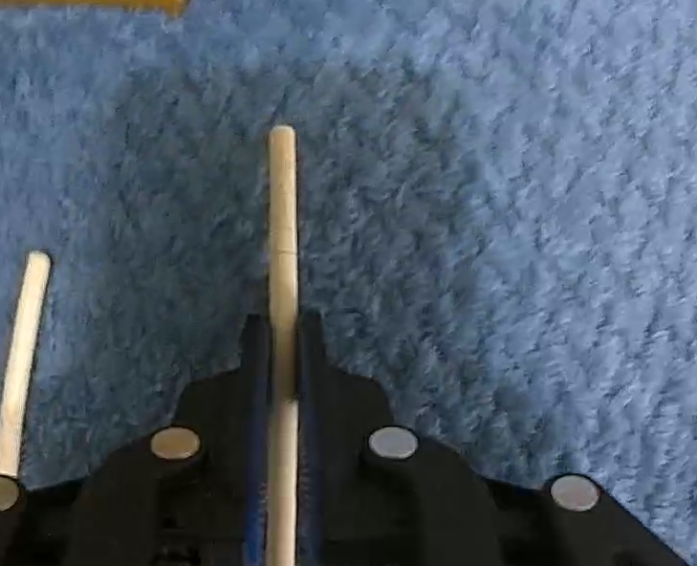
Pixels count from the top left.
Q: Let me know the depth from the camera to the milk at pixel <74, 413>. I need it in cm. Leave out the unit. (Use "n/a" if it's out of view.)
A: n/a
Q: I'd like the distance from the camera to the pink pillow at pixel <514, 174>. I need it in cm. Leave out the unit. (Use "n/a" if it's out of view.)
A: n/a
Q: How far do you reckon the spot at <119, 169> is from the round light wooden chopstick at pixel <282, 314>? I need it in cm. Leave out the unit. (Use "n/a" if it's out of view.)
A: 6.1
